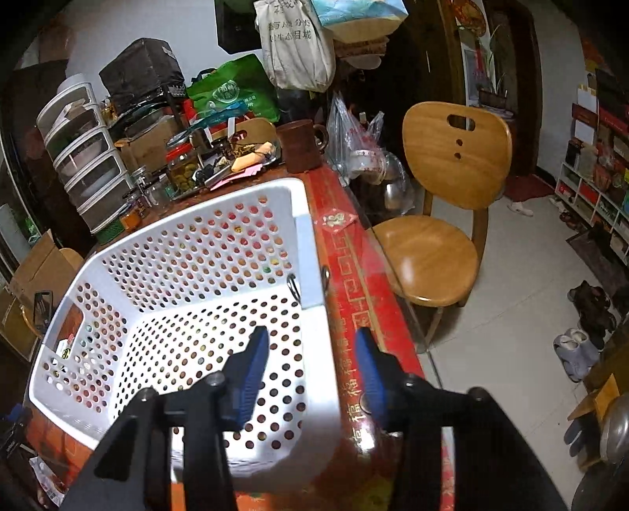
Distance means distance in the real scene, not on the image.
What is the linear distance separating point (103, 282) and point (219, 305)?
6.92 inches

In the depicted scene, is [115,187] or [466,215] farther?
[466,215]

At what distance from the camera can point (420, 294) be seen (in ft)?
2.20

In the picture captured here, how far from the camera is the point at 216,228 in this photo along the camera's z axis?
0.21 m

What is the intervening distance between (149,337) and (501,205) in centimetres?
220.3

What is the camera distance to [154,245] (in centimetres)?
21.9

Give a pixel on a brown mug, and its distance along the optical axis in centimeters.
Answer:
(301,146), 50.1 centimeters

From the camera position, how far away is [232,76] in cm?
78.6

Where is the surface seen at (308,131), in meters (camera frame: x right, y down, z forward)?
(-0.007, -0.315, 0.486)

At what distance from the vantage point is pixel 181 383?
0.675ft

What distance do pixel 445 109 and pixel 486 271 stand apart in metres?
0.92

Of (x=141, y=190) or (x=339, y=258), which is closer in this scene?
(x=339, y=258)

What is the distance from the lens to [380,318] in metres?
0.23

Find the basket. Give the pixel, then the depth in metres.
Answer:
(203,255), 0.231 metres

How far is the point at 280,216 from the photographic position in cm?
20.7

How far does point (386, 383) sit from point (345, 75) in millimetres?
965

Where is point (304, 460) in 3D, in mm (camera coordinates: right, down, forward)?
(-2, 59, 58)

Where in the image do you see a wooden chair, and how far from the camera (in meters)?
(444, 189), 0.731 meters

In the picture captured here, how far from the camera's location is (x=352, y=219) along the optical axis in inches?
14.07

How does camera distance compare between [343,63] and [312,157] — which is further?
[343,63]
